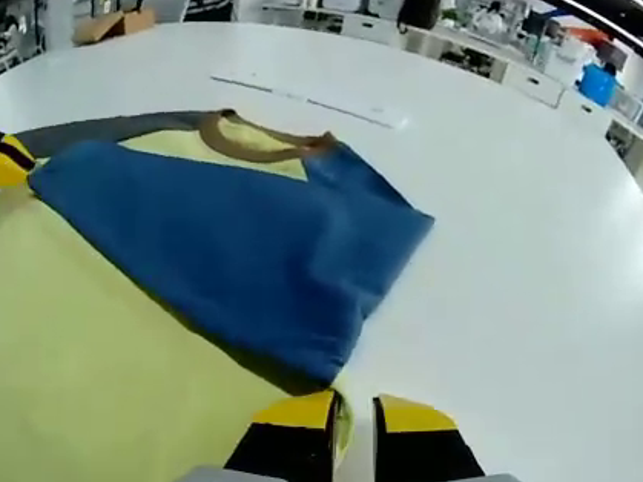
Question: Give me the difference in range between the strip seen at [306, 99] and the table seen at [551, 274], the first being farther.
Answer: It's 0.186 m deeper.

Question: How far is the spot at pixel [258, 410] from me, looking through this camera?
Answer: Depth: 0.123 m.

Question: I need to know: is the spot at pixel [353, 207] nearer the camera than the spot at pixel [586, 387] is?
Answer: no

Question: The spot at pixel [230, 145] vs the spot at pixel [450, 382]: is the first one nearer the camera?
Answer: no

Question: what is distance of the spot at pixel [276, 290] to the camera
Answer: I'd say 0.164 m.

